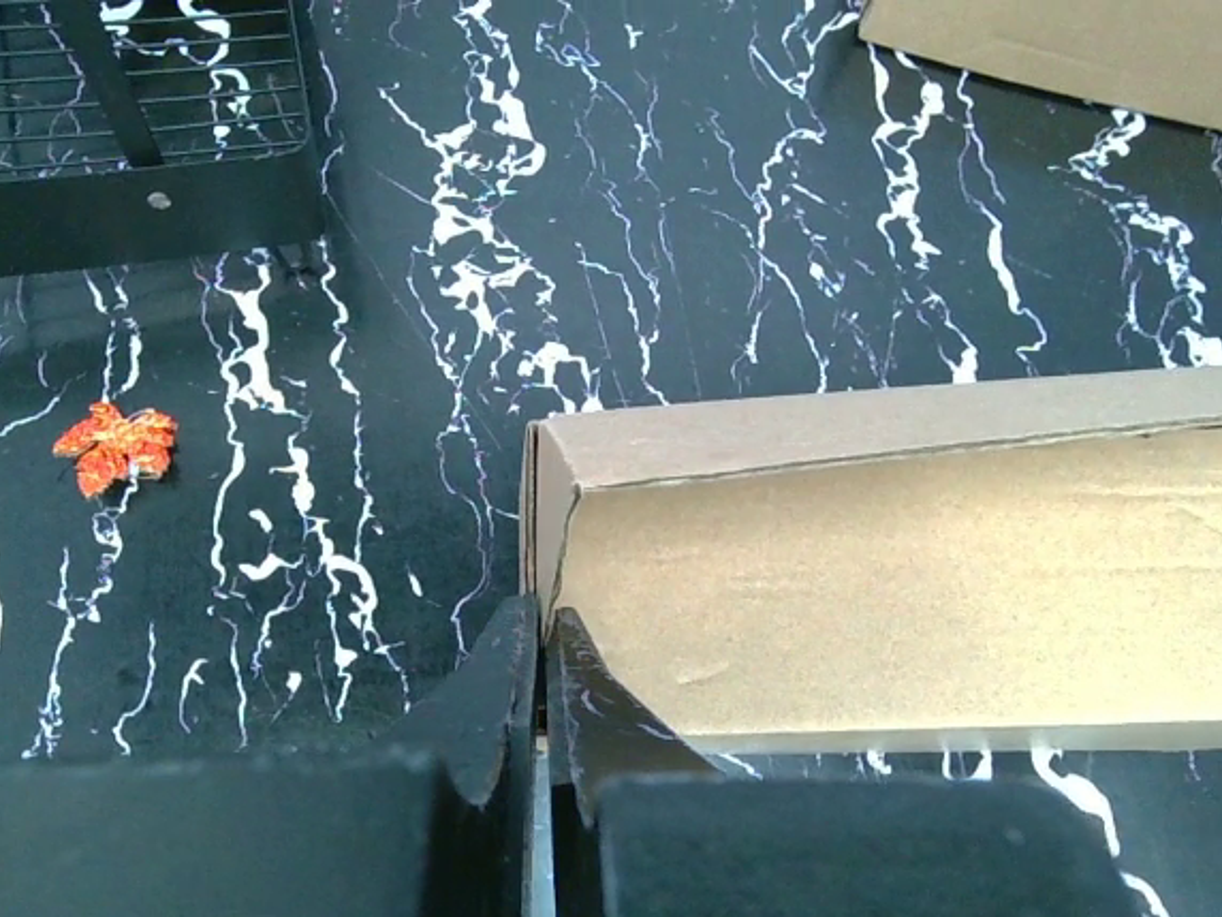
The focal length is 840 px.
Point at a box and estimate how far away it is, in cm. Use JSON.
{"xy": [994, 565], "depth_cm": 16.2}
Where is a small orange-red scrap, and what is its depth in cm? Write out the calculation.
Pixel: (112, 447)
Opposite edges: (68, 457), (175, 426)
Size in the image = √((175 - 68)² + (457 - 426)²) = 111 px
Real size ≈ 4.4 cm
Distance from the camera = focal length · real size / size in the image = 840 · 4.4 / 111 = 33.3 cm
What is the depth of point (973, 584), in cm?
16.2
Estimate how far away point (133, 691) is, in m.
0.317
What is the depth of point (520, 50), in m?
0.425
